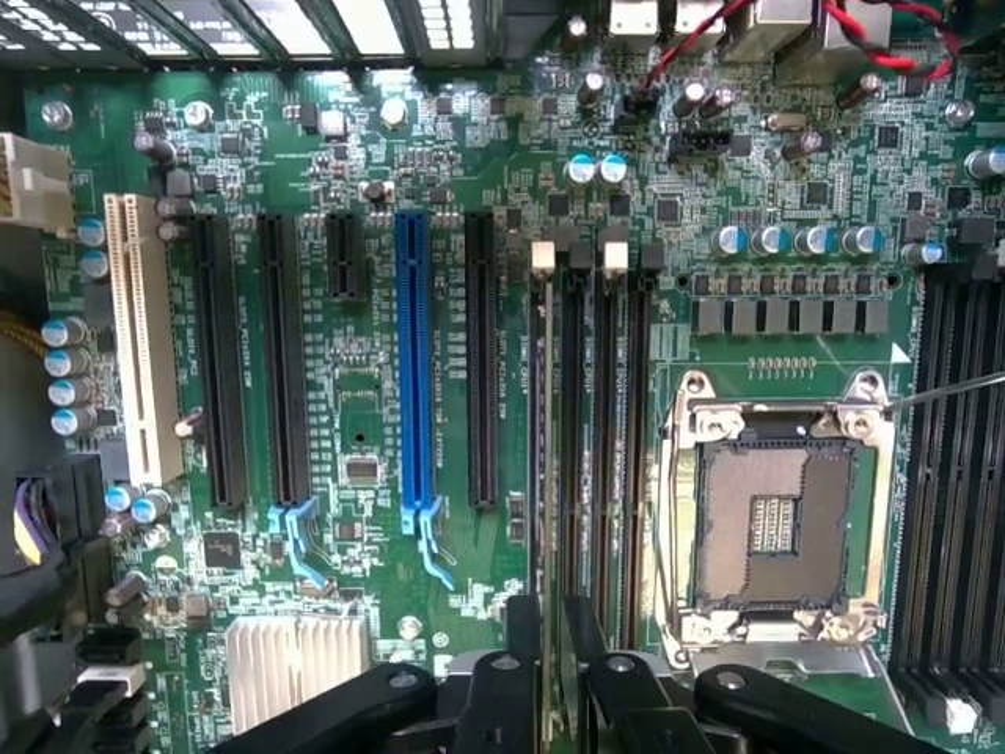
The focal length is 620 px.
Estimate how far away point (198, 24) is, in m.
0.156
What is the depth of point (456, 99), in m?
0.185
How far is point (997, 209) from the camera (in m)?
0.191
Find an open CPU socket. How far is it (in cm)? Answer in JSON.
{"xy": [776, 519], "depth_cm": 20.4}
